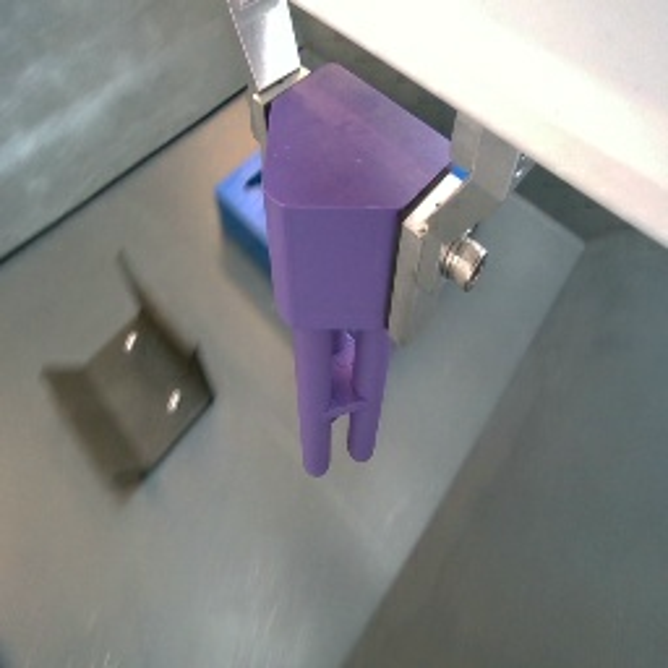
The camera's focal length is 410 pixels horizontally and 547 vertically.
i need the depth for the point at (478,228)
Around 51 centimeters

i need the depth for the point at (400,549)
Around 35 centimeters

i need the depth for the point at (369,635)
Around 31 centimeters

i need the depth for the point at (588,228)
Around 49 centimeters

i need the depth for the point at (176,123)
Around 57 centimeters

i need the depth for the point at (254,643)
Around 32 centimeters

